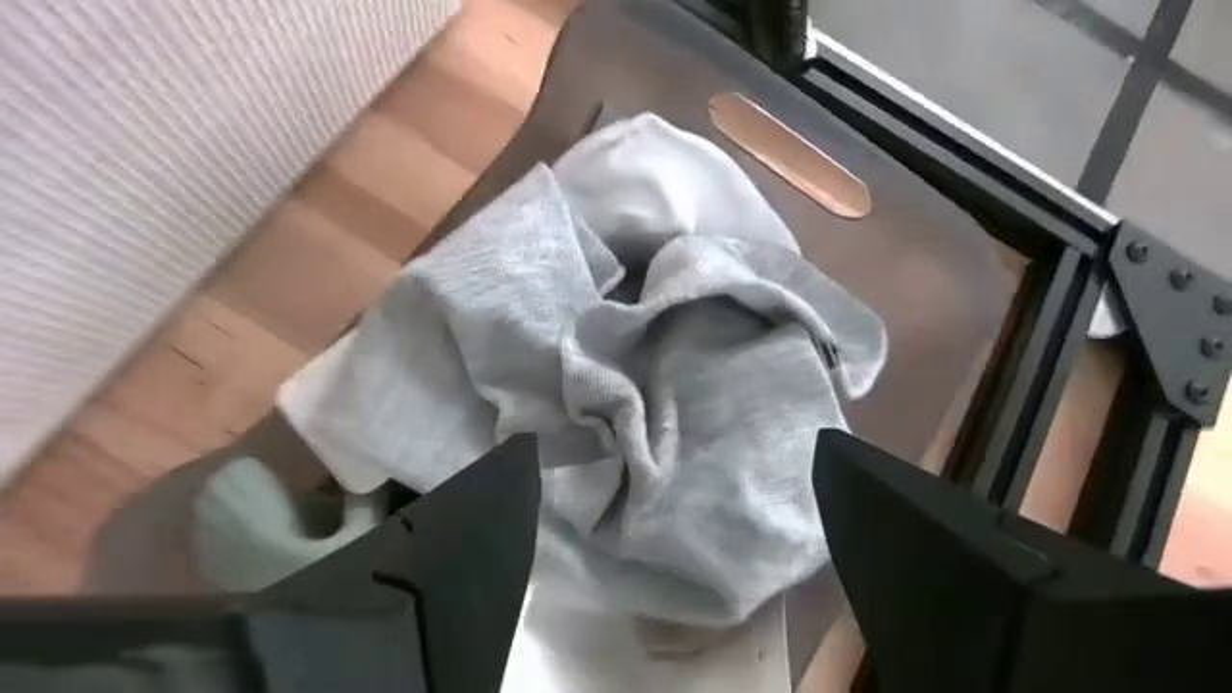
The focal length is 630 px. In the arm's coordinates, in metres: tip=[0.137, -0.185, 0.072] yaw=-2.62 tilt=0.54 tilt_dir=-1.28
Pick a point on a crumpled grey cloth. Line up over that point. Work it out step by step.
Crumpled grey cloth: pixel (655, 366)
Going straight down, the gripper lands at: (648, 450)
Offset right in the picture ≈ 0.003 m
Offset up in the picture ≈ 0.020 m
Picture right, in the arm's axes = (cos(yaw), sin(yaw)) = (cos(-2.62), sin(-2.62)) = (-0.867, -0.498)
Picture up, in the arm's axes = (-sin(yaw), cos(yaw)) = (0.498, -0.867)
Move = offset right · picture right + offset up · picture up = 0.003 · (-0.867, -0.498) + 0.020 · (0.498, -0.867) = (0.007, -0.019) m
New position = tip + move = (0.137, -0.185) + (0.007, -0.019) = (0.144, -0.204) m
Length of the move = √(0.007² + (-0.019)²) = 0.02025 m
Lined up already (within 0.02 m)? 0.02025 ≥ 0.02, so no
